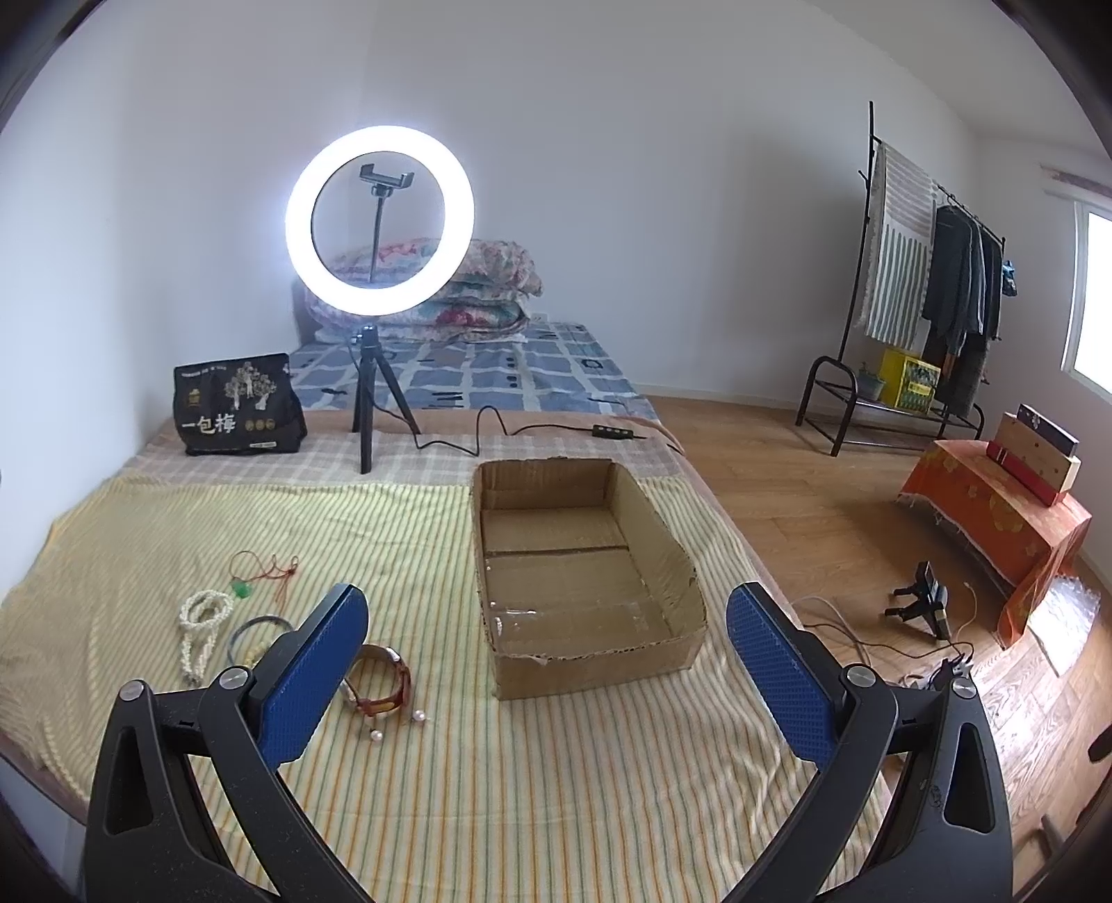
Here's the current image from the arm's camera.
**Question:** Set the gripper width for the cardboard box at <589, 590>: how wide is it in metres? No need to be exact.
**Answer:** 0.19

**Question:** Could you check which is nearer to the camera, the clothes rack at <832, 387> or the cardboard box at <589, 590>?
**Answer:** cardboard box

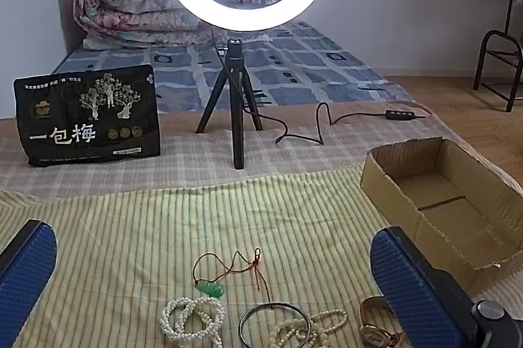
**Question:** Set the gripper width for the black snack bag: how wide is it in metres? No need to be exact.
**Answer:** 0.15

**Question:** Could you check which is nearer to the camera, the black snack bag or the cardboard box at <463, 217>?
**Answer:** cardboard box

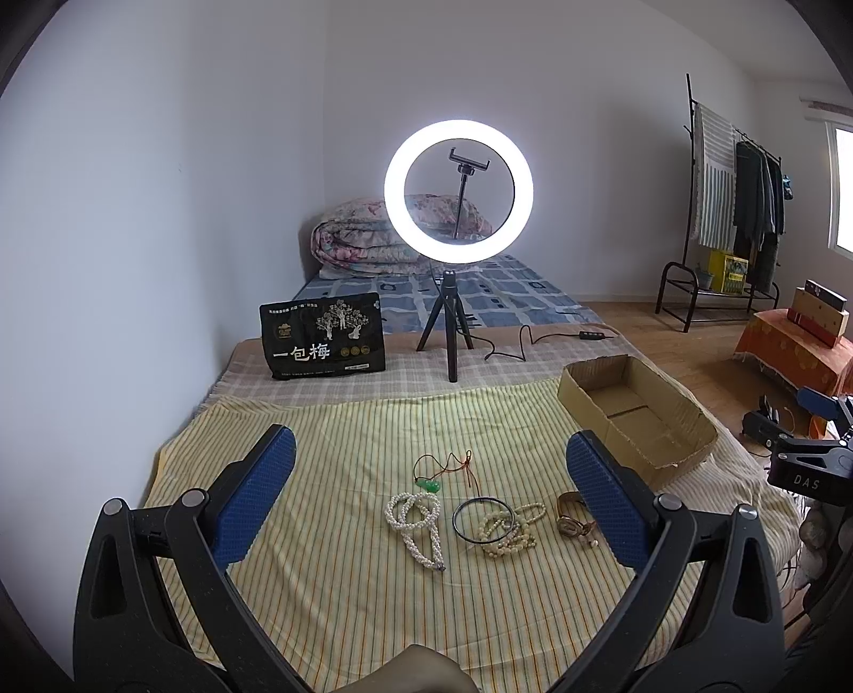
**Question:** Could you check which is nearer to the camera, the black snack bag or the yellow striped cloth?
**Answer:** yellow striped cloth

